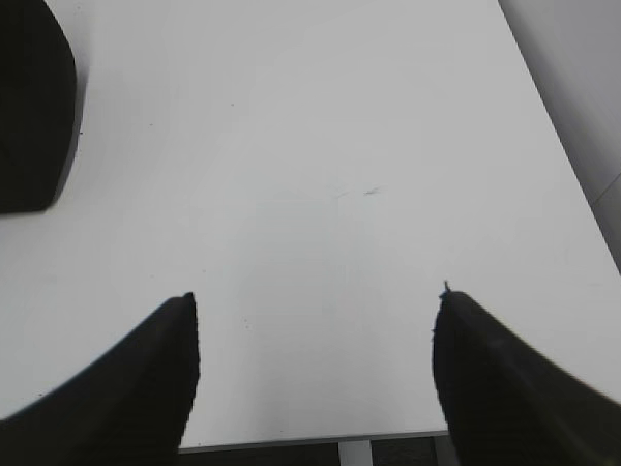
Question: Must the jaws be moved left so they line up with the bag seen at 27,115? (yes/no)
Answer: yes

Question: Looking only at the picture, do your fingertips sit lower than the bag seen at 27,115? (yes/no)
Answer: yes

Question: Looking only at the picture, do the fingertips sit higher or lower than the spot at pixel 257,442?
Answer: higher

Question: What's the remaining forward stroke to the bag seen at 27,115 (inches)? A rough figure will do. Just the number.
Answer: 10

